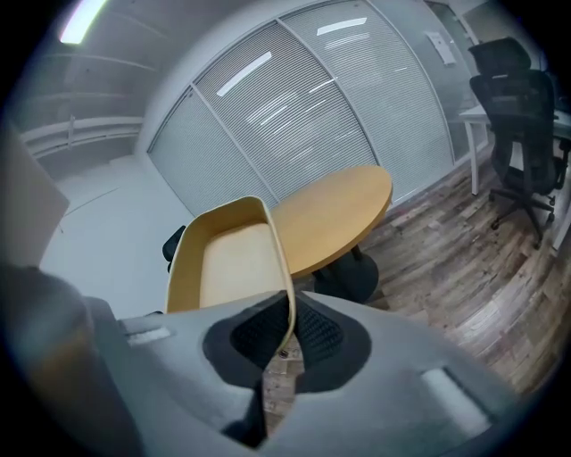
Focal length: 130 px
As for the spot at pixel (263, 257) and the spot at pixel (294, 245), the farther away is the spot at pixel (294, 245).
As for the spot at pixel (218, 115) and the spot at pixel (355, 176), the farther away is the spot at pixel (218, 115).
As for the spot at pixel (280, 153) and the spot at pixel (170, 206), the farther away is the spot at pixel (170, 206).
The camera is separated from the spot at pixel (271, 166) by 133.8 cm.
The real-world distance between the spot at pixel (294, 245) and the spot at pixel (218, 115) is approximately 156.9 cm.
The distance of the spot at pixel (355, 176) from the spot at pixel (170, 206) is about 212.7 cm.
